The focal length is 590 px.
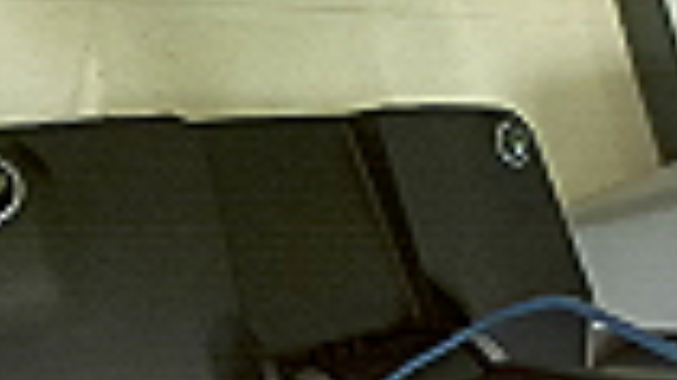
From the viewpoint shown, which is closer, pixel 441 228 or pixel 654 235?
pixel 441 228

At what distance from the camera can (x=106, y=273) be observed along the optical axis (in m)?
0.45

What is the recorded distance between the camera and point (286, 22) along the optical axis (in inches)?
36.59

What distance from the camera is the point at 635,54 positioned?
4.401ft

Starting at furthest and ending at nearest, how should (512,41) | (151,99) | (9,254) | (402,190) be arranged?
(512,41)
(151,99)
(402,190)
(9,254)

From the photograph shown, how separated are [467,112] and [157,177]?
36.2 centimetres

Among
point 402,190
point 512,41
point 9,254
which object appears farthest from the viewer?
point 512,41

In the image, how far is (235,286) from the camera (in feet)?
1.58

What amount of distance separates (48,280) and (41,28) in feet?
1.48

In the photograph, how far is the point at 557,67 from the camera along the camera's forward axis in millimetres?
1222

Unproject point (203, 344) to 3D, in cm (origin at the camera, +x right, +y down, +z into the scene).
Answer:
(-10.6, 12.1, 45.7)

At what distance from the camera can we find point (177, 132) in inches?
19.99

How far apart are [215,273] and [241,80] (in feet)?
1.49

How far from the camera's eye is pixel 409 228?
58.7 cm

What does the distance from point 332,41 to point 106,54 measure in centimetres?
34.8

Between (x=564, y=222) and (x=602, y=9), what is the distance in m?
0.87

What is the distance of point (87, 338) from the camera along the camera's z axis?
0.43m

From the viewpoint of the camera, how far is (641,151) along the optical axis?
1303 millimetres

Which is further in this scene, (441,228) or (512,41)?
(512,41)

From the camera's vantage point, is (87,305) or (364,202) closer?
(87,305)

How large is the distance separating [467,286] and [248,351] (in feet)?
0.79

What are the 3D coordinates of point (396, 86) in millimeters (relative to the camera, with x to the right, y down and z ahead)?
(100, -176, 1006)

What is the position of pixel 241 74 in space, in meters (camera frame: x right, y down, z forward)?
(-0.142, -0.170, 0.872)
